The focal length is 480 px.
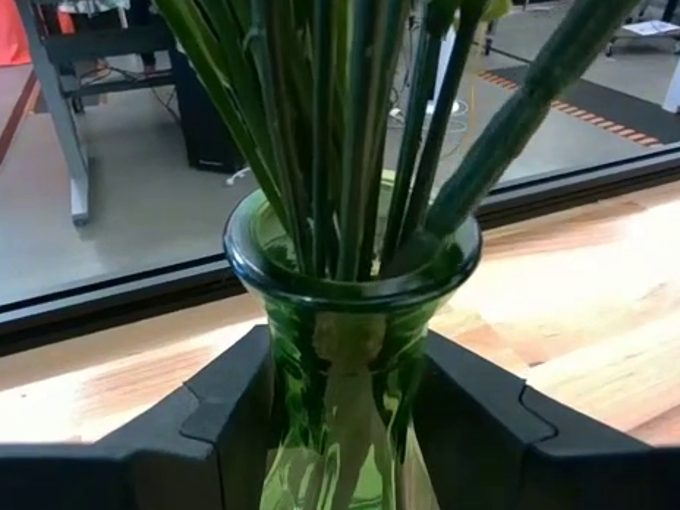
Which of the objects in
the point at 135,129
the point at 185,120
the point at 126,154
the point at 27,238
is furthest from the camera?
the point at 135,129

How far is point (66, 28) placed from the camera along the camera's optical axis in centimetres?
197.7

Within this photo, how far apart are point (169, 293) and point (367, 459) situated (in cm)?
17.3

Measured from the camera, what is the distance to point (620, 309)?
24.3 cm

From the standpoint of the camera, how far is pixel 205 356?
20.9 cm

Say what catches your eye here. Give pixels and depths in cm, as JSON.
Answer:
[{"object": "green vase", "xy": [340, 339], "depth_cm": 7.3}]

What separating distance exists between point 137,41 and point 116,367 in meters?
2.222

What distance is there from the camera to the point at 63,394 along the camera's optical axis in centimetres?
18.9

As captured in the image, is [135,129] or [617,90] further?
[617,90]

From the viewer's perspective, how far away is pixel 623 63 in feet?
11.775

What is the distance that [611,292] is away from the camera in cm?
25.4

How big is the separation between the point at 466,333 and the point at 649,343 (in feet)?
0.264

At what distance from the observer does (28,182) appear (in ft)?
6.965

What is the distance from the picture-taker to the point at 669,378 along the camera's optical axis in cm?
20.9

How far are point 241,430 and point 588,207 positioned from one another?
31.5cm

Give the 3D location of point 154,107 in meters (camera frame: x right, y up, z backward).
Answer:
(-1.190, 0.942, -2.945)

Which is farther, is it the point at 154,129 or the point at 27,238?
the point at 154,129

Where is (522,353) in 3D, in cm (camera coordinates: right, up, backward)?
(8.0, -4.4, -21.8)
